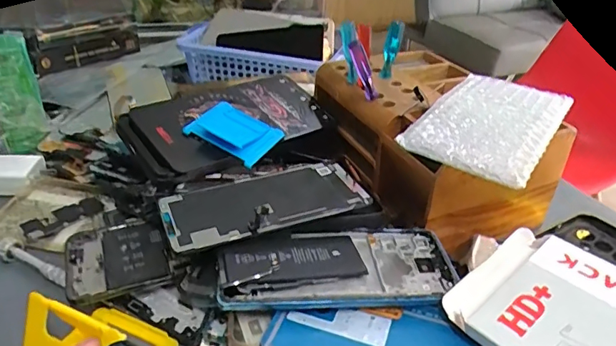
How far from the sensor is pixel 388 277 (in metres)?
0.35

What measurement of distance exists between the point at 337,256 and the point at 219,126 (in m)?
0.17

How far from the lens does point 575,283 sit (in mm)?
308

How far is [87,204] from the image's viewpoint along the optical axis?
450 millimetres

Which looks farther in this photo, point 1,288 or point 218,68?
point 218,68

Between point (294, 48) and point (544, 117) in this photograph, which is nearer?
point (544, 117)

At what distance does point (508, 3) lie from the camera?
101.16 inches

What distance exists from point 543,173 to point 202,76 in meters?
0.45

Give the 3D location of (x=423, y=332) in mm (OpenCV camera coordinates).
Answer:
(73, 101, 317)

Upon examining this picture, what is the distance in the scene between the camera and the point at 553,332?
11.23 inches

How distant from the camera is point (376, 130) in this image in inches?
16.47

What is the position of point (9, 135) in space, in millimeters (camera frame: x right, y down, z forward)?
(-300, -38, 500)

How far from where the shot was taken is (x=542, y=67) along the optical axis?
52.02 inches

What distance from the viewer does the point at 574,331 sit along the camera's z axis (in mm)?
283

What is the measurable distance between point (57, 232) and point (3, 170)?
4.03 inches

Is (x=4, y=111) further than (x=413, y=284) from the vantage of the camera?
Yes

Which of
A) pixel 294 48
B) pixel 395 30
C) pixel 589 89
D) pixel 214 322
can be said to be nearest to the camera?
pixel 214 322

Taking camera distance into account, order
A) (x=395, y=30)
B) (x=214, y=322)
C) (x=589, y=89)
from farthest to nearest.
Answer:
(x=589, y=89) > (x=395, y=30) > (x=214, y=322)

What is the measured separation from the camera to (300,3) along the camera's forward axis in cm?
77.4

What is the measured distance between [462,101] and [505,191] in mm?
83

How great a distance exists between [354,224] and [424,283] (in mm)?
68

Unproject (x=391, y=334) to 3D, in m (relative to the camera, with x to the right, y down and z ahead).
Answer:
(0.053, 0.102, 0.316)

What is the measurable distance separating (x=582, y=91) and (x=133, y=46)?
42.49 inches
